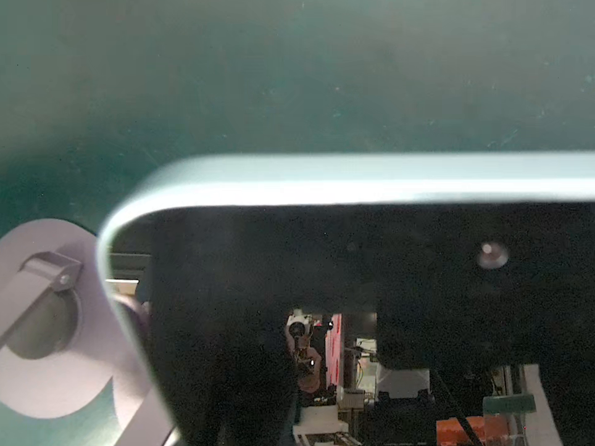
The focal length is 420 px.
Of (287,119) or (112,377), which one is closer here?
(287,119)

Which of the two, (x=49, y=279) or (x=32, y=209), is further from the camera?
(x=32, y=209)

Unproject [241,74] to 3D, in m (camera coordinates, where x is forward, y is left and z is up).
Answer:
(0.219, 0.027, 0.071)

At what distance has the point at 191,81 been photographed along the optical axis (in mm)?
228

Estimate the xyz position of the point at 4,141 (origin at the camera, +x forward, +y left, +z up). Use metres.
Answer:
(0.258, 0.140, 0.042)

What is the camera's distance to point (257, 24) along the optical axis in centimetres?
21.6

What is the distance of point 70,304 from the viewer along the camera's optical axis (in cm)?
24.4

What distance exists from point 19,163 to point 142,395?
0.409 ft

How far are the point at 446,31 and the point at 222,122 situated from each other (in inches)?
4.73

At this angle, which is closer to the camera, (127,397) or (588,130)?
(588,130)

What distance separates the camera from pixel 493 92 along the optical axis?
0.593 ft

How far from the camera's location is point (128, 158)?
23.9 centimetres

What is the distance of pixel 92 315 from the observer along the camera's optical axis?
245 mm

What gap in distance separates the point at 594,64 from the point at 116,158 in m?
0.242

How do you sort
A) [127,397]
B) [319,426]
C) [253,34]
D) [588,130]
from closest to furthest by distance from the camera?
1. [319,426]
2. [588,130]
3. [253,34]
4. [127,397]

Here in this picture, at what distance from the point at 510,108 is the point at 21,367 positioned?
26.2 cm

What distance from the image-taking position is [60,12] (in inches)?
9.73

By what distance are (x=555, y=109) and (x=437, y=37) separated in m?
0.067

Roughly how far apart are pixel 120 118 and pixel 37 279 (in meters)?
0.076

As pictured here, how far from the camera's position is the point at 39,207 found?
25.4 cm

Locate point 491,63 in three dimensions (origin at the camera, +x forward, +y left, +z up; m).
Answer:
(0.180, -0.093, 0.072)

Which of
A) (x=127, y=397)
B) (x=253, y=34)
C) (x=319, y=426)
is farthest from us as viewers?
(x=127, y=397)

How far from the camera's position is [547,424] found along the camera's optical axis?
71mm
